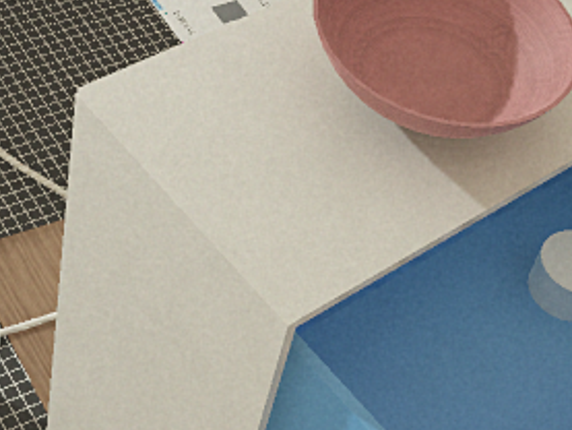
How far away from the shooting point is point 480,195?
87.8 cm

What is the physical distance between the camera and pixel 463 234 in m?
1.023

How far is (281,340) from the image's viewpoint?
2.632 feet

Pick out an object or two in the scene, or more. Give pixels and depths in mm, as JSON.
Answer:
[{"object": "bowl", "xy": [445, 36], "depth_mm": 958}]

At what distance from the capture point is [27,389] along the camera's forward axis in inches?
53.58

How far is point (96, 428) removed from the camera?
1.076m

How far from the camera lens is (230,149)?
0.868 meters

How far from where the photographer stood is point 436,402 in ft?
3.060

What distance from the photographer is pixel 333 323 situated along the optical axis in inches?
37.75
